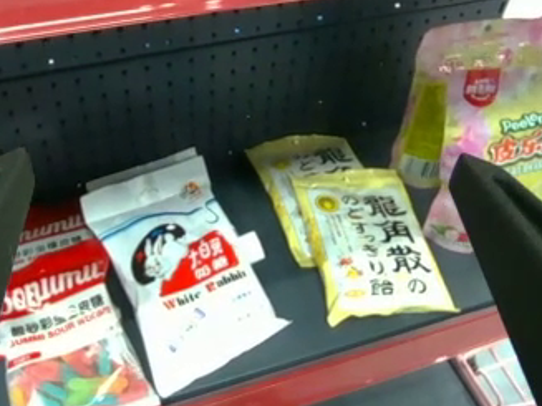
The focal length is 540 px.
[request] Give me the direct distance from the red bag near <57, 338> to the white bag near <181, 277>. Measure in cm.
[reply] 12.7 centimetres
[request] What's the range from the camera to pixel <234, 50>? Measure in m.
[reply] 0.599 metres
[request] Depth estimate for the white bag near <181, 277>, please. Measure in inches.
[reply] 20.6 inches
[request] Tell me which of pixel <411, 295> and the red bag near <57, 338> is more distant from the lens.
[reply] Pixel <411, 295>
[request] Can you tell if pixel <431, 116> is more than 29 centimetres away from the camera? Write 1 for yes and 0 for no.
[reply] 1
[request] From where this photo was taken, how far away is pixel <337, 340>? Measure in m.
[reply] 0.540 metres
